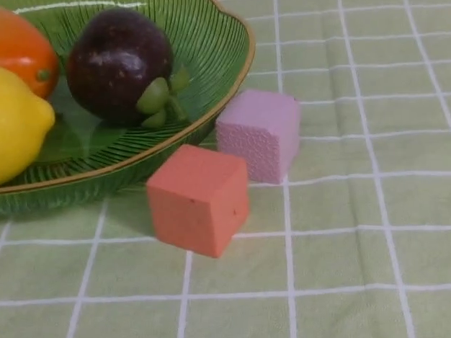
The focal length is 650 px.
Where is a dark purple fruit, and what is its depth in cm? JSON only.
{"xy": [122, 83], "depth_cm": 36.4}
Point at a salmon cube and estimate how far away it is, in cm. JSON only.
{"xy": [199, 184], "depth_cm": 30.1}
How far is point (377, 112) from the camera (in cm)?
40.1
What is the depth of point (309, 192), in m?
0.351
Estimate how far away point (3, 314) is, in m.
0.300
